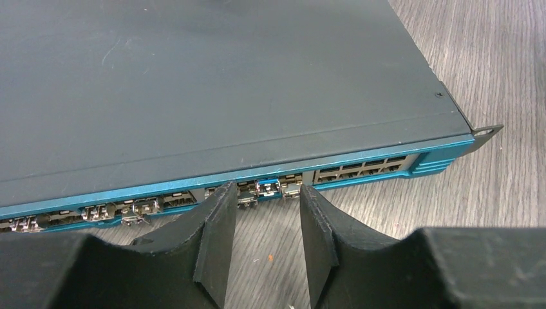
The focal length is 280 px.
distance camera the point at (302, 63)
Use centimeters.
Around 19 cm.
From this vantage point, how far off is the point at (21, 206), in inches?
It's roughly 6 in from the lens.
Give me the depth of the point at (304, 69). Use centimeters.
19 cm or so.
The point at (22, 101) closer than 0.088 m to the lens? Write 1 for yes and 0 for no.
0
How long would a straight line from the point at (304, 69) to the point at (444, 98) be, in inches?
About 4 in.
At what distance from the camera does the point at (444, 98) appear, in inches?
Around 7 in.
